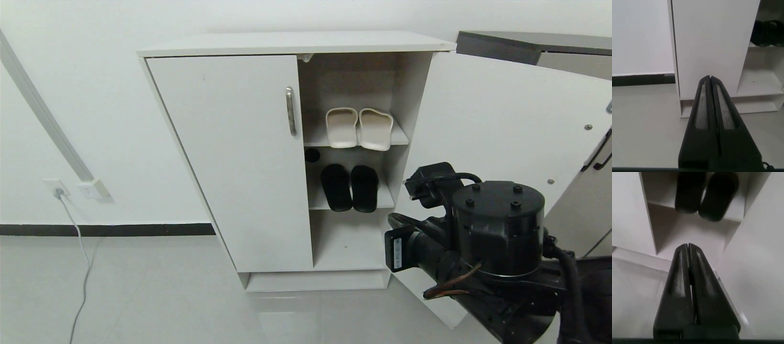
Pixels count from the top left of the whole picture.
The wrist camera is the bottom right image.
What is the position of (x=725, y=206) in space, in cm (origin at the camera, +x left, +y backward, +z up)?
(-7.7, -46.8, 15.1)

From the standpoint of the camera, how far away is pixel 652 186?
503 millimetres

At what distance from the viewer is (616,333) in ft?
2.05

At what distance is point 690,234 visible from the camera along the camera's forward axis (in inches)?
27.53

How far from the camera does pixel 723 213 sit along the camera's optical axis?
1.537 feet

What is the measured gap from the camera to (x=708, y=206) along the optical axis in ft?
1.52

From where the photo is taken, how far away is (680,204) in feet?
1.53

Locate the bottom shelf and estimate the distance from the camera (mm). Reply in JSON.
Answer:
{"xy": [682, 232], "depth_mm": 701}

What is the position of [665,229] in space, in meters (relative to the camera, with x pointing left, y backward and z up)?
(0.148, -0.698, 0.130)

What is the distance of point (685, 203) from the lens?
46.7cm

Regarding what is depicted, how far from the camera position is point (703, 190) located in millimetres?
486
